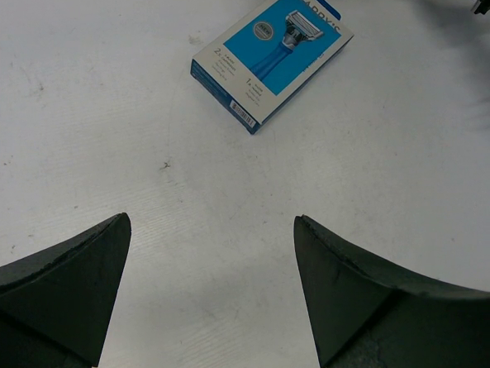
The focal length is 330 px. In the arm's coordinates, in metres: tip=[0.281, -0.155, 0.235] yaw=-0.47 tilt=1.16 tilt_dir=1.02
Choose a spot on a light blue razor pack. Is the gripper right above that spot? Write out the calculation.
Light blue razor pack: at (259, 63)
Going straight down, the gripper lands at: (185, 249)
Gap right in the picture: about 0.075 m
Gap up in the picture: about 0.217 m
Picture right, in the arm's axes = (cos(yaw), sin(yaw)) = (cos(-0.47), sin(-0.47)) = (0.892, -0.453)
Picture up, in the arm's axes = (-sin(yaw), cos(yaw)) = (0.453, 0.892)
Move = gap right * picture right + gap up * picture up = 0.075 * (0.892, -0.453) + 0.217 * (0.453, 0.892) = (0.165, 0.160) m
Goal = tip + move = (0.281, -0.155) + (0.165, 0.160) = (0.446, 0.005) m
Length of the move = sqrt(0.165^2 + 0.160^2) = 0.230 m
Lined up (within 0.02 m)? 0.230 >= 0.02, so no
